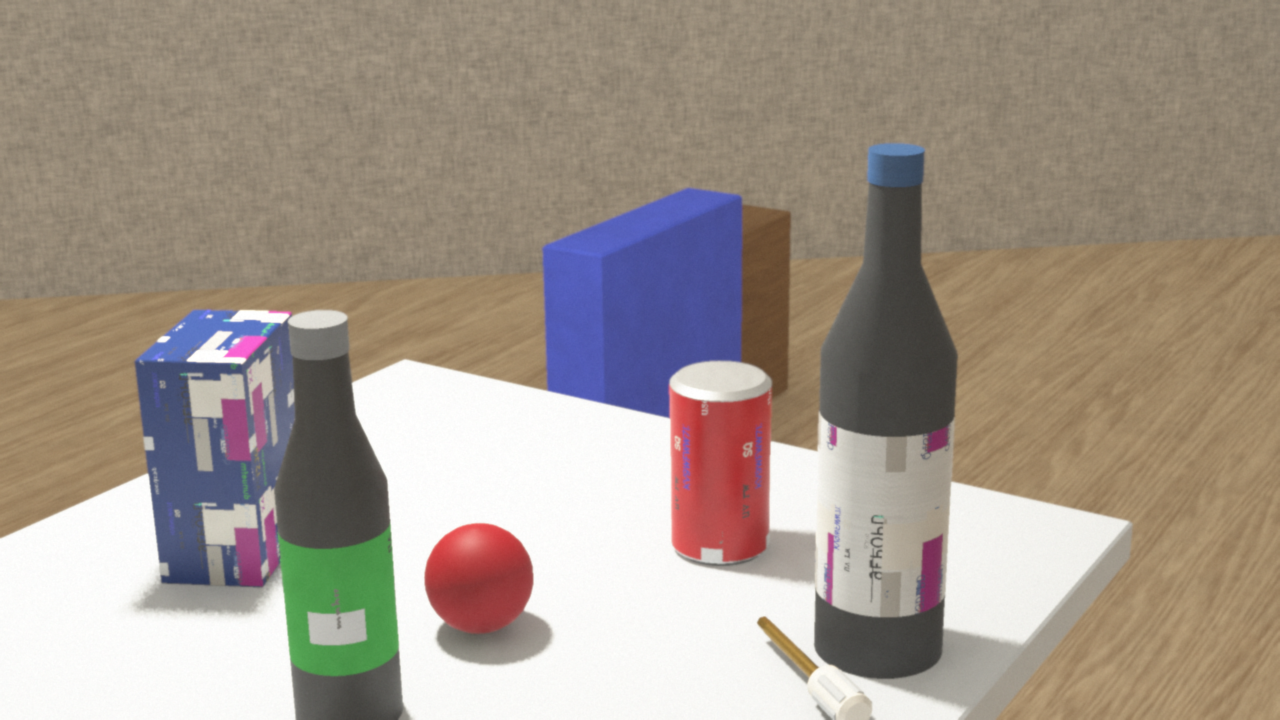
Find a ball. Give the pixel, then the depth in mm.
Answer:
(478,578), 1000 mm

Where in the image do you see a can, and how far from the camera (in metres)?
(720, 462), 1.088 metres

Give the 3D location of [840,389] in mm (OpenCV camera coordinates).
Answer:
(110, 16, 934)

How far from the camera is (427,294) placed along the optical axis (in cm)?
440.7

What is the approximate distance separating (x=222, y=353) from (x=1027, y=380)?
2.91 meters

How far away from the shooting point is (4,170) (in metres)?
4.31

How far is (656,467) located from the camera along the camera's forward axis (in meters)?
1.27

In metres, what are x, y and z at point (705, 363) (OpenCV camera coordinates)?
(0.043, 0.002, 1.127)

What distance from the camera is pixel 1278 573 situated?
286.2cm

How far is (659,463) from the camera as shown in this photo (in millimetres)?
1280

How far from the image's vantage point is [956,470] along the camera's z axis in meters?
3.29

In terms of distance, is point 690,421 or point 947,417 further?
point 690,421

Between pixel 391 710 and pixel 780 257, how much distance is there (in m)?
2.70

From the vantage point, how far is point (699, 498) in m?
1.10

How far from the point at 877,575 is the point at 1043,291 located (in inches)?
139.09

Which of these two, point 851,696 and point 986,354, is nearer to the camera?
point 851,696

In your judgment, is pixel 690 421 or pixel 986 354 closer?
pixel 690 421

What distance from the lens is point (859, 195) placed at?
4627 mm

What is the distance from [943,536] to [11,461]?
281.5cm
